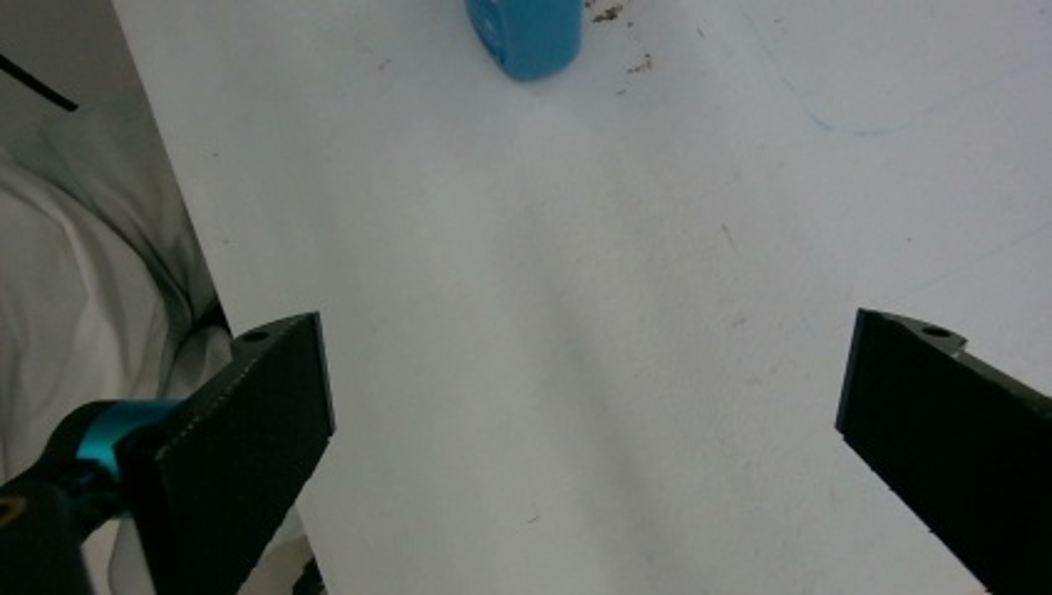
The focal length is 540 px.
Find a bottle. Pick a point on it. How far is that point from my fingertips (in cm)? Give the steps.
Where the fingertips would meet: at (567, 328), depth ≈ 11.2 cm
Bottle: at (524, 30), depth ≈ 23.7 cm
Forward = object depth - fingertip depth = 23.7 - 11.2 = 12.5 cm
Right of the fingertips ≈ -0.9 cm
Down from the fingertips ≈ -12.4 cm
Distance = sqrt(forward^2 + right^2 + down^2) = sqrt(12.5^2 + (-0.9)^2 + (-12.4)^2) = 17.6 cm
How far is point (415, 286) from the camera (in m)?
0.26
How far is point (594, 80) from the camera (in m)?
0.27
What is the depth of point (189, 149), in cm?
27.9
